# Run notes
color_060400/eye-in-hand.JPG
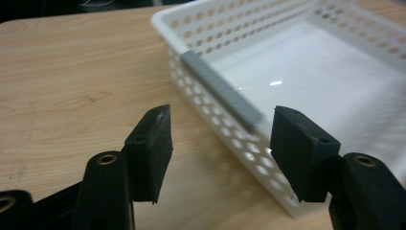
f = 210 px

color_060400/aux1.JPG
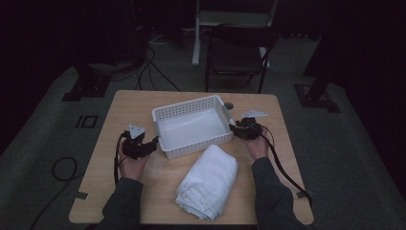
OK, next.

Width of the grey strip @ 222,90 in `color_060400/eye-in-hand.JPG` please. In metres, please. around 0.014 metres
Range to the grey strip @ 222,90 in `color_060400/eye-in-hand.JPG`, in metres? around 0.148 metres
